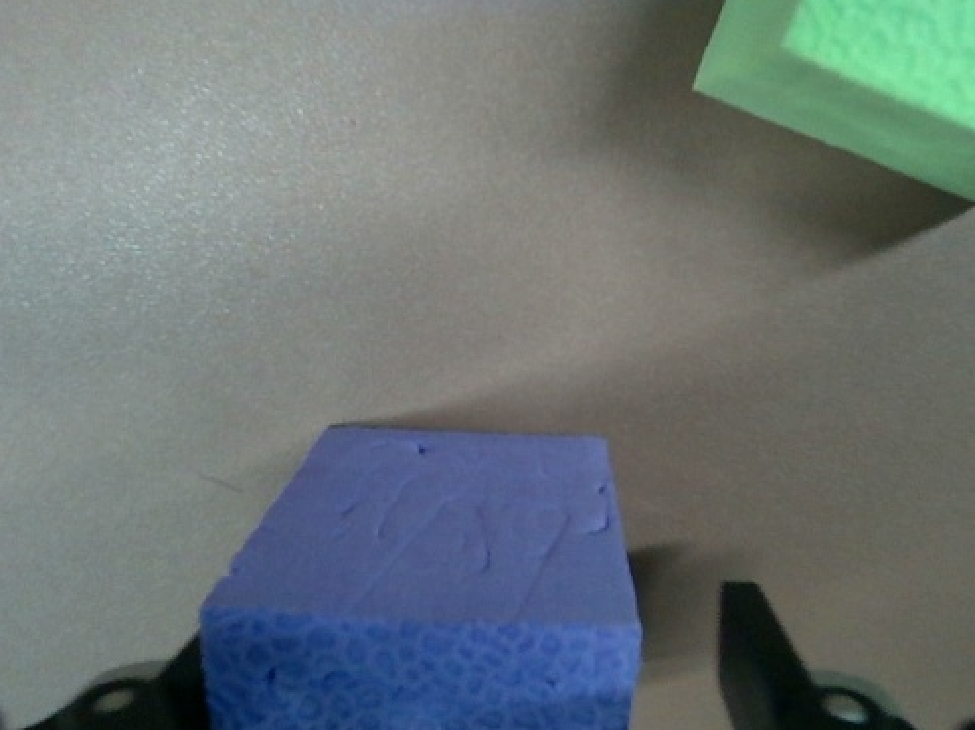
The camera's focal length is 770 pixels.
What distance is the purple cube at (434, 620) from the robot's fingertips, in millimeters? Reply in plain English.
Answer:
69 mm away.
